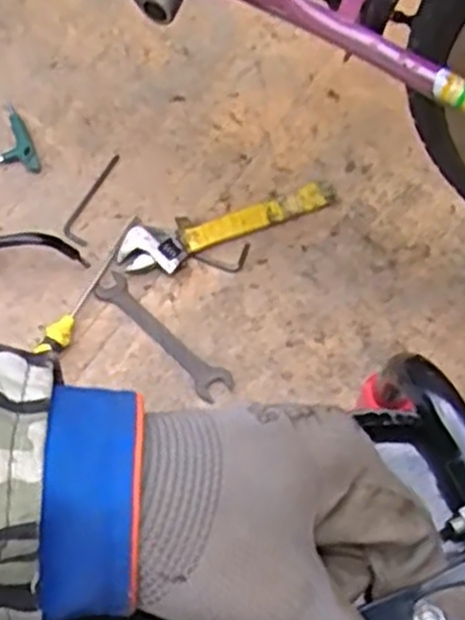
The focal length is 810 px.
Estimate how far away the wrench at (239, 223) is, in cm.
86.3
